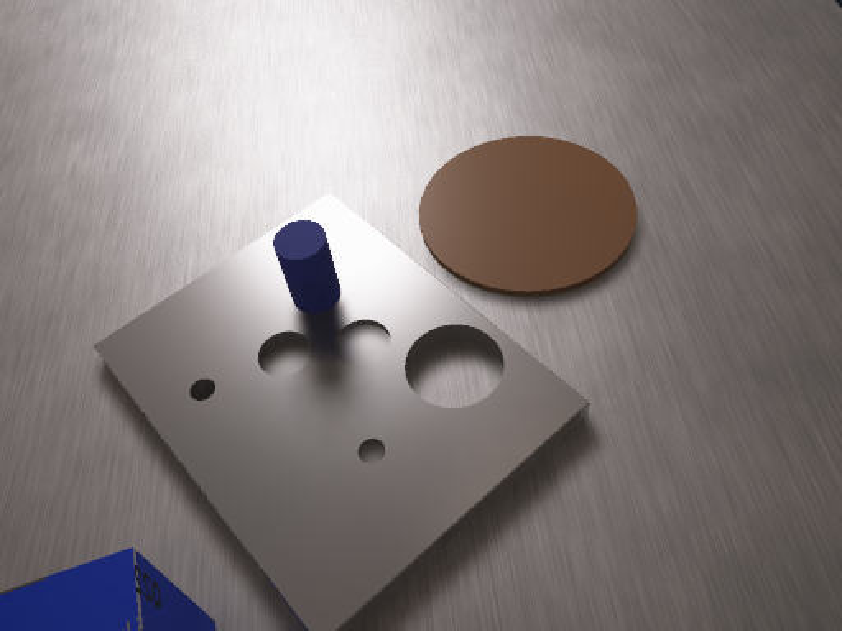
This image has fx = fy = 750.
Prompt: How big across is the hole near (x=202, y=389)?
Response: 0.4 in

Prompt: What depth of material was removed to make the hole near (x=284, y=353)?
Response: 0.3 in

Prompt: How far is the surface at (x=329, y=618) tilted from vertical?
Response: 90 deg

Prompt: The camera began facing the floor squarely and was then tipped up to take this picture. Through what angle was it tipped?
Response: 37 deg

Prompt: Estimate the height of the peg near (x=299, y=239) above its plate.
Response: 1.4 in

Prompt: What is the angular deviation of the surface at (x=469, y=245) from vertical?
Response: 90 deg

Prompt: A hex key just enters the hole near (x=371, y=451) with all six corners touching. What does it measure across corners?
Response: 0.4 in

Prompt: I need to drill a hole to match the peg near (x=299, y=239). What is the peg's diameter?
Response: 0.9 in

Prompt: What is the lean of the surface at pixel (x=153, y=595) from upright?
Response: 0 deg

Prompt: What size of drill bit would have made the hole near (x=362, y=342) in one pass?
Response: 0.9 in

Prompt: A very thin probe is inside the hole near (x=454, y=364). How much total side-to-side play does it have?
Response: 1.6 in

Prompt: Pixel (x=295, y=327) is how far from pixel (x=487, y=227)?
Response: 4.1 in

